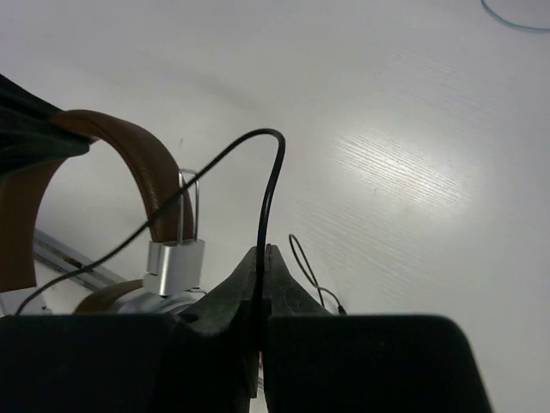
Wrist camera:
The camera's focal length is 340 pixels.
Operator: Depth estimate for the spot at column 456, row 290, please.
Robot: approx. 389 mm
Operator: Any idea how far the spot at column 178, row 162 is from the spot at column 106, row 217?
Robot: approx. 116 mm
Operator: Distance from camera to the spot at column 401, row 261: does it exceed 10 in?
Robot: yes
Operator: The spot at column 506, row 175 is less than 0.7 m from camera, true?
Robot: yes
